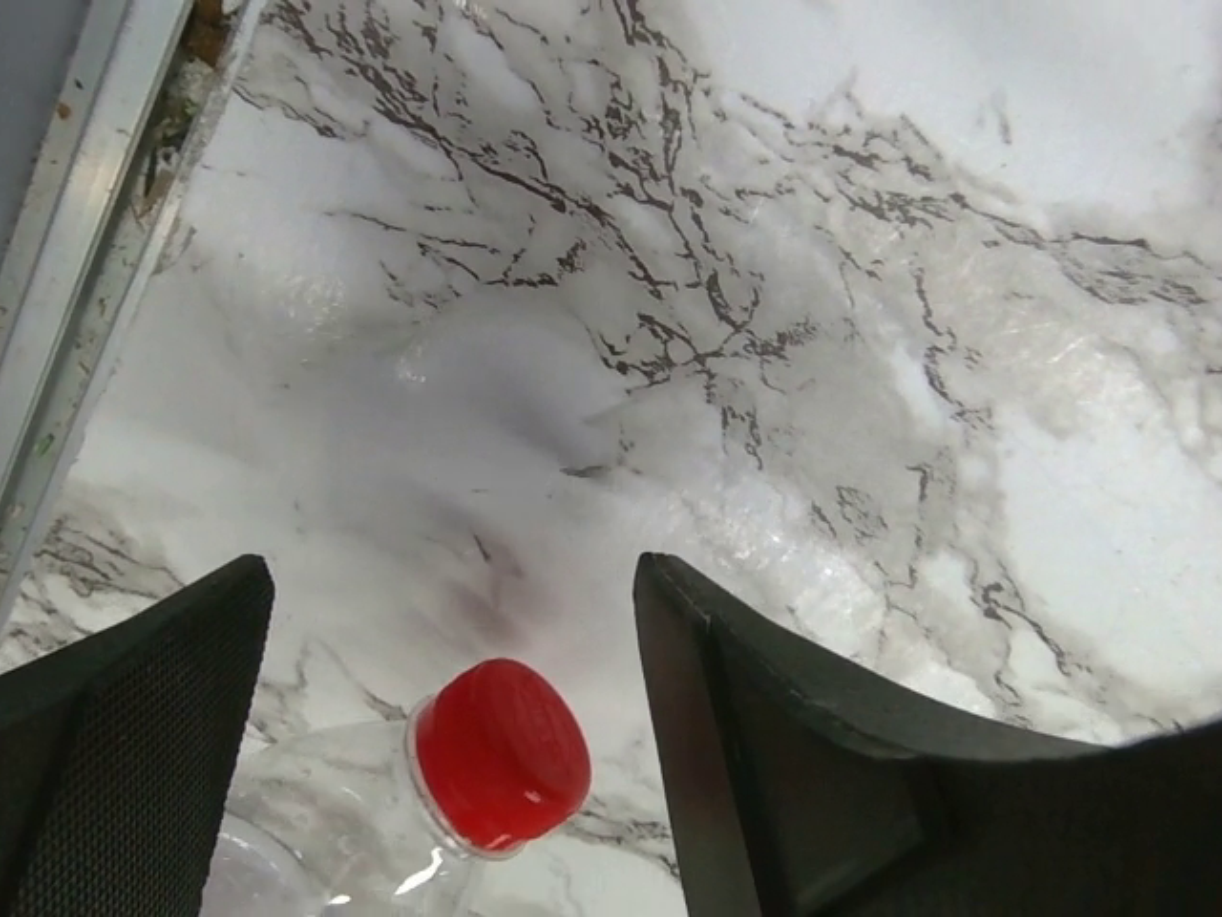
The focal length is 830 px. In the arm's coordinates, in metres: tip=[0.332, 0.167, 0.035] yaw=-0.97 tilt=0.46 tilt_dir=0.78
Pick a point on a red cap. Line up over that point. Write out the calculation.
Red cap: pixel (503, 755)
Going straight down, the gripper lands at: (463, 512)
Offset right in the image ≈ 0.011 m
Offset up in the image ≈ -0.026 m
Image right, in the arm's axes = (cos(yaw), sin(yaw)) = (cos(-0.97), sin(-0.97)) = (0.565, -0.825)
Image up, in the arm's axes = (-sin(yaw), cos(yaw)) = (0.825, 0.565)
Move = offset right × image right + offset up × image up = 0.011 × (0.565, -0.825) + (-0.026) × (0.825, 0.565) = (-0.015, -0.024) m
Goal = tip + move = (0.332, 0.167) + (-0.015, -0.024) = (0.317, 0.143) m
Length of the move = √((-0.015)² + (-0.024)²) = 0.028 m
Lined up before moving (within 0.02 m)? 0.028 ≥ 0.02, so no
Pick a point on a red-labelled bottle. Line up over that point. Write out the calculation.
Red-labelled bottle: pixel (373, 807)
Going straight down, the gripper lands at: (463, 512)
Offset right in the image ≈ -0.024 m
Offset up in the image ≈ -0.086 m
Image right, in the arm's axes = (cos(yaw), sin(yaw)) = (cos(-0.97), sin(-0.97)) = (0.565, -0.825)
Image up, in the arm's axes = (-sin(yaw), cos(yaw)) = (0.825, 0.565)
Move = offset right × image right + offset up × image up = -0.024 × (0.565, -0.825) + (-0.086) × (0.825, 0.565) = (-0.085, -0.029) m
Goal = tip + move = (0.332, 0.167) + (-0.085, -0.029) = (0.247, 0.138) m
Length of the move = √((-0.085)² + (-0.029)²) = 0.090 m
Lined up before moving (within 0.02 m)? 0.090 ≥ 0.02, so no
